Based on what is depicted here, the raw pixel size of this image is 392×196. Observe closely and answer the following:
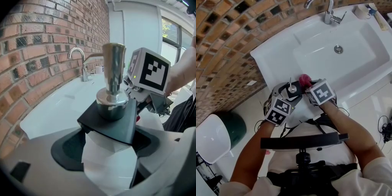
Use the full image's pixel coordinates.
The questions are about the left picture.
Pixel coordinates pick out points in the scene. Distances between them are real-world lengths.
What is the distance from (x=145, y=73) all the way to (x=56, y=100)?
39.7 cm

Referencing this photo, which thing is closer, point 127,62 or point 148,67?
point 148,67

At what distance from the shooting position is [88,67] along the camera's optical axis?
24.91 inches

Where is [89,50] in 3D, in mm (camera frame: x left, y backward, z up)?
(120, -556, 531)

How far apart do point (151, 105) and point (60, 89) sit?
1.458ft

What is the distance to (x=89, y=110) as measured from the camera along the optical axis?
0.300 ft

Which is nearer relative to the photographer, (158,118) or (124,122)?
(124,122)

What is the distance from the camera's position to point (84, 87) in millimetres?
429

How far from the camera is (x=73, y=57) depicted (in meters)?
0.397

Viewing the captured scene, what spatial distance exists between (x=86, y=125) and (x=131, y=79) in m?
0.103

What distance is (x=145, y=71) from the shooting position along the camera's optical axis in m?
0.065

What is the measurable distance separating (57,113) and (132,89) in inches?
12.63

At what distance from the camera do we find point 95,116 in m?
0.082

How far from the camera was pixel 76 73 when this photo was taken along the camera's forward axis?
0.478 metres

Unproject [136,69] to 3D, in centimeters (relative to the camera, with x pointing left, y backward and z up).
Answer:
(-5.9, -7.2, 4.5)

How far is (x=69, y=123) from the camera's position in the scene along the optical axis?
0.215 meters

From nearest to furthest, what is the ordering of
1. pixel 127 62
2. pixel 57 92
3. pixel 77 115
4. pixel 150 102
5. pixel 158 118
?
pixel 150 102
pixel 158 118
pixel 77 115
pixel 57 92
pixel 127 62
